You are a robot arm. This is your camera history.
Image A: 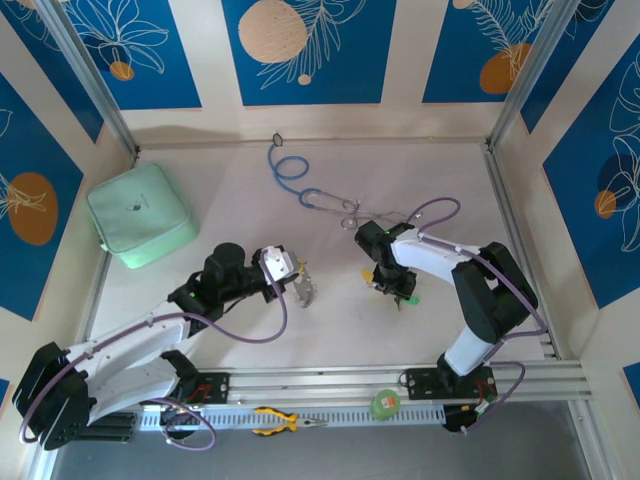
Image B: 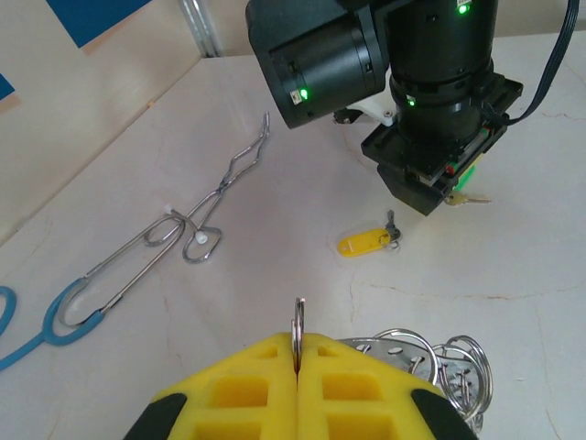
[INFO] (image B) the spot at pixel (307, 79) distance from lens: 18 cm
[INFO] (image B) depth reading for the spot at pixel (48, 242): 46 cm
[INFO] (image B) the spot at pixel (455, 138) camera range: 23 cm
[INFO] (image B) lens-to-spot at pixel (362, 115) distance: 30 cm
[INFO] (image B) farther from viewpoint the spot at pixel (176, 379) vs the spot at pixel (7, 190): the spot at pixel (7, 190)
